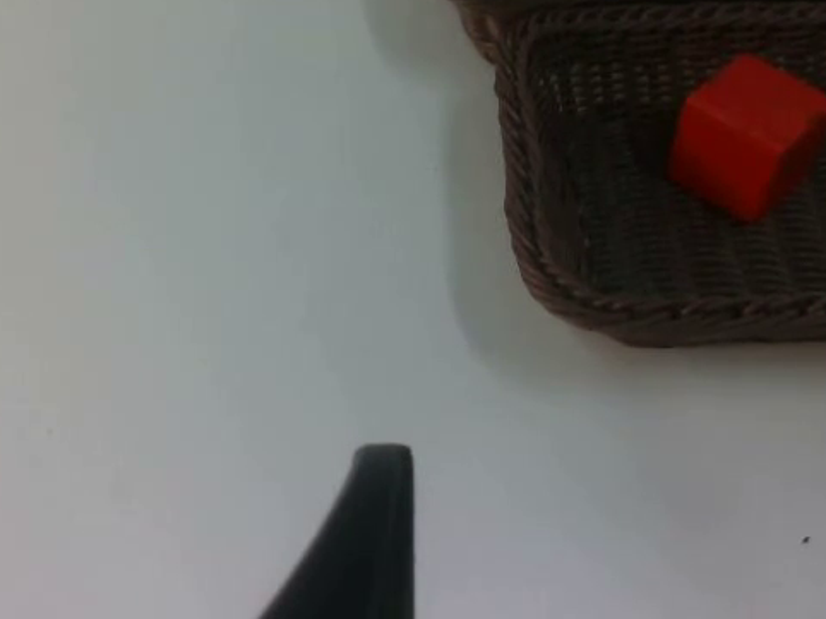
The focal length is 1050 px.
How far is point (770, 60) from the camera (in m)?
0.526
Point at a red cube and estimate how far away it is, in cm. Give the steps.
Pixel: (753, 126)
Opposite edges: (712, 203), (781, 71)
Size in the image = √((781 - 712)² + (203 - 71)²) = 149 px
True size ≈ 6.7 cm
Distance from the camera = focal length · true size / size in the image = 1050 · 6.7 / 149 = 47.2 cm
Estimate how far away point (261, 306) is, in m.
0.486
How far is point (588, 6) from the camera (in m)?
0.523
